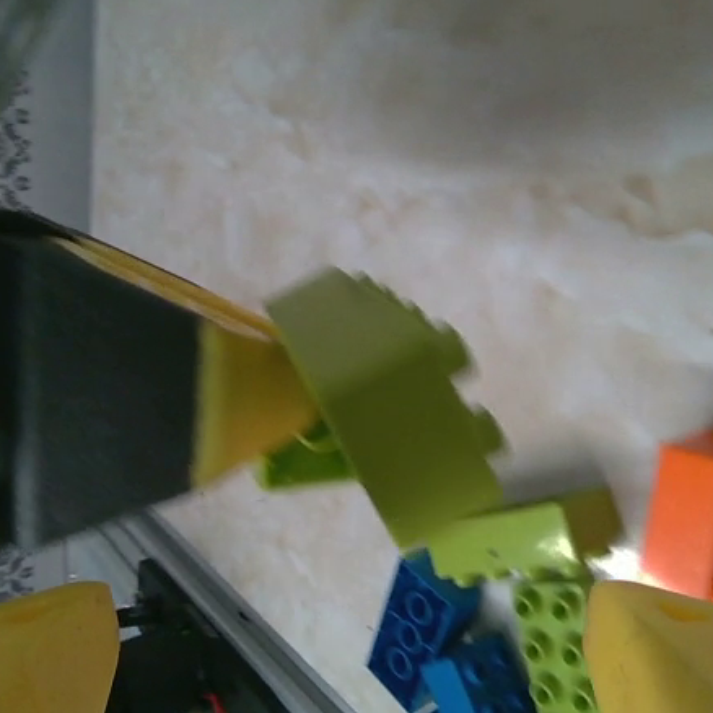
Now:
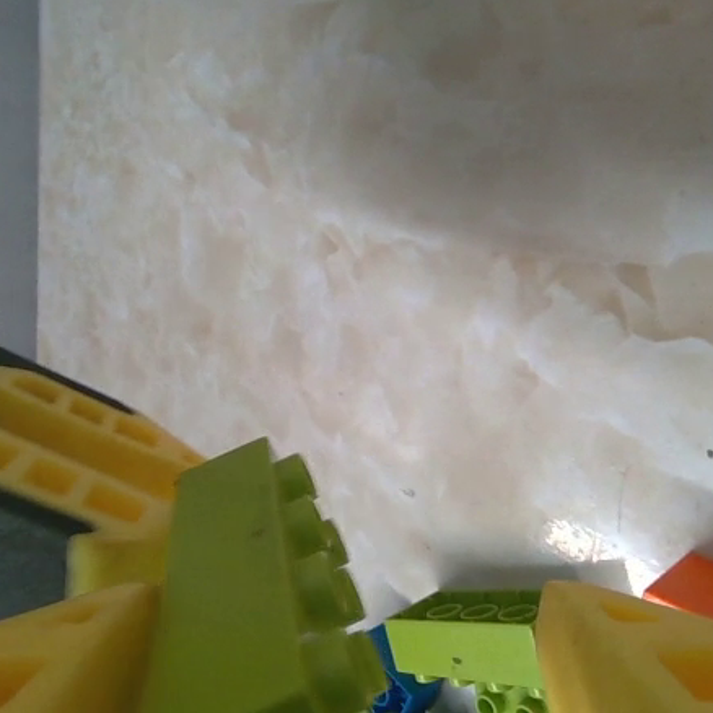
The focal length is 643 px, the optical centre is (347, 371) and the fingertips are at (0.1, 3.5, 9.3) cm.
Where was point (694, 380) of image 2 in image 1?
[697, 269]
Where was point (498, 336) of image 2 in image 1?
[520, 261]
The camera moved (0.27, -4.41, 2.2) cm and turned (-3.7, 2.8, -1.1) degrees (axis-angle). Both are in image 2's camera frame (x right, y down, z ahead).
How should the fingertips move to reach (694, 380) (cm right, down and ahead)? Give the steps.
Same point in image 1: (697, 269)
Lens distortion: small
With the camera's turn undone = (697, 269) rotated by (3.7, -2.8, 1.1) degrees = (663, 235)
Parallax in y = 235 - 380 = -145 px
Pixels from centre = 235 - 371 = -136 px
Depth = (focal length · move down - pixels from centre · move ahead) / parallax = (643 · (-4.41) - (-136) · 2.2) / (-145) = (-2835.63 - (-299.2)) / (-145) = -2536.43 / (-145) = 17.5 cm
Right of the camera = (x - centre x) · depth / focal length = (694 - 347) · 17.5 / 643 = 9.4 cm
Down from the camera = (y - centre y) · depth / focal length = (380 - 371) · 17.5 / 643 = 0.2 cm
From the fingertips = (right, down, depth) - fingertips = (9.4, 0.2, 17.5) - (0.1, 3.5, 9.3) = (9.3, -3.3, 8.2) cm
Between the fingers? no
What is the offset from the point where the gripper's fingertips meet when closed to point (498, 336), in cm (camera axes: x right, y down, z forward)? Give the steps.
Same point in image 1: (520, 261)
Lens distortion: small
With the camera's turn undone = (520, 261) rotated by (3.7, -2.8, 1.1) degrees = (491, 222)
Parallax in y = 222 - 336 = -114 px
Pixels from centre = 222 - 371 = -149 px
Depth = (focal length · move down - pixels from centre · move ahead) / parallax = (643 · (-4.41) - (-149) · 2.2) / (-114) = (-2835.63 - (-327.8)) / (-114) = -2507.83 / (-114) = 22.0 cm
Right of the camera = (x - centre x) · depth / focal length = (498 - 347) · 22.0 / 643 = 5.2 cm
Down from the camera = (y - centre y) · depth / focal length = (336 - 371) · 22.0 / 643 = -1.2 cm
From the fingertips = (right, down, depth) - fingertips = (5.2, -1.2, 22.0) - (0.1, 3.5, 9.3) = (5.1, -4.7, 12.7) cm
Between the fingers? no
